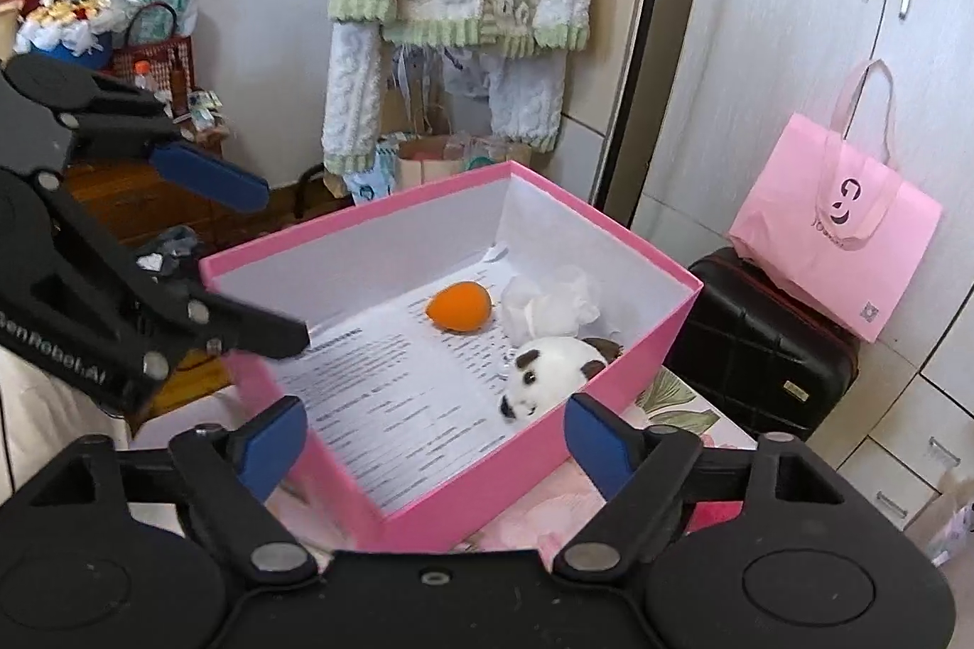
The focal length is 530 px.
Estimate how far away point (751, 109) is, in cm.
79.5
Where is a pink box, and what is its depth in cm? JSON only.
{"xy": [325, 270], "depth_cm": 38.5}
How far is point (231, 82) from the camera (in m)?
1.38
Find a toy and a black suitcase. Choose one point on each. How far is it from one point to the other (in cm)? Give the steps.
Toy: at (462, 309), depth ~ 42.2 cm
Black suitcase: at (771, 360), depth ~ 70.9 cm
Offset in the image plane ~ 52.0 cm
Depth offset = 70.9 - 42.2 = 28.7 cm
Straight-line distance = sqrt(offset in the image plane**2 + depth offset**2) = sqrt(52.0**2 + 28.7**2) = 59.4 cm
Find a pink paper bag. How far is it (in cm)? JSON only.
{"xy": [830, 219], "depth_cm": 65.7}
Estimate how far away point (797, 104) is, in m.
0.72
